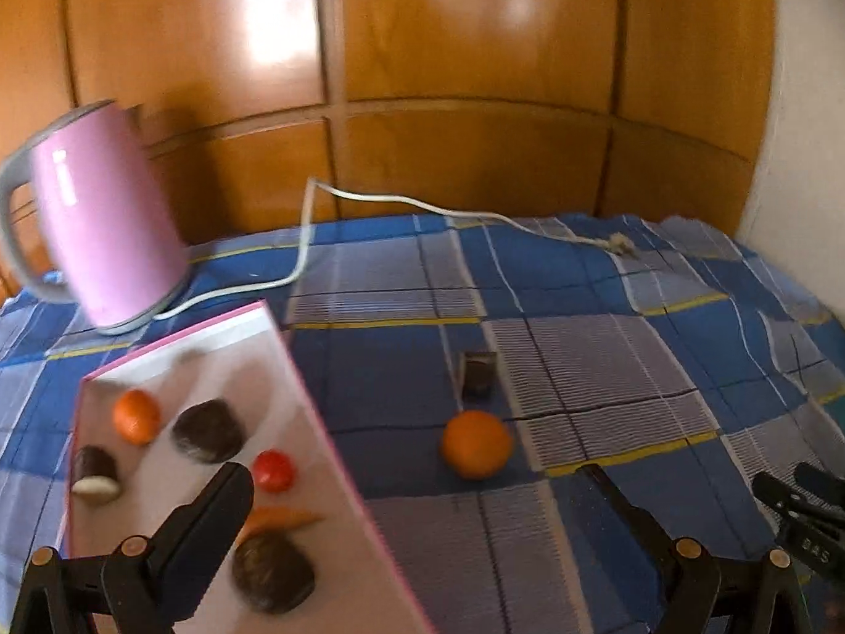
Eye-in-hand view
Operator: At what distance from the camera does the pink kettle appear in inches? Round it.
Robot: 10 inches.
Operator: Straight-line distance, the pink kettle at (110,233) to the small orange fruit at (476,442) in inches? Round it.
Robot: 14 inches.
